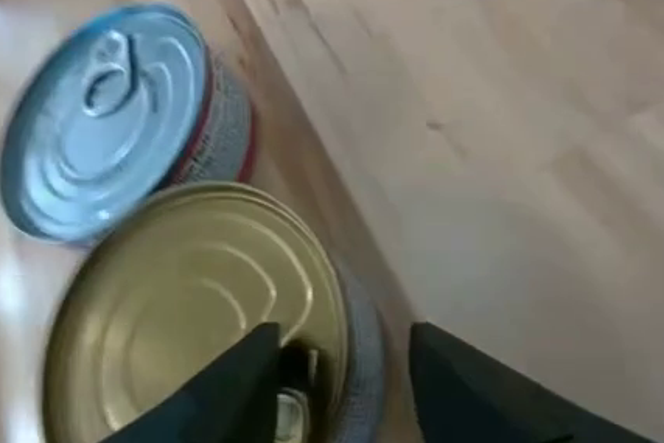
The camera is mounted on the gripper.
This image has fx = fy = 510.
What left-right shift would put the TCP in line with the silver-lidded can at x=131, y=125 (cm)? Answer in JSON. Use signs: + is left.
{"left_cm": 6.4}
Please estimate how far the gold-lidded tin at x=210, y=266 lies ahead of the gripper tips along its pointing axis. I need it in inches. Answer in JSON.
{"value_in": 0.7}
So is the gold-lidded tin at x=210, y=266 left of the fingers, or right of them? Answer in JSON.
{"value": "left"}
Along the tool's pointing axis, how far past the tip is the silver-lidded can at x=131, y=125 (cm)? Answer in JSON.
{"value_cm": 6.2}
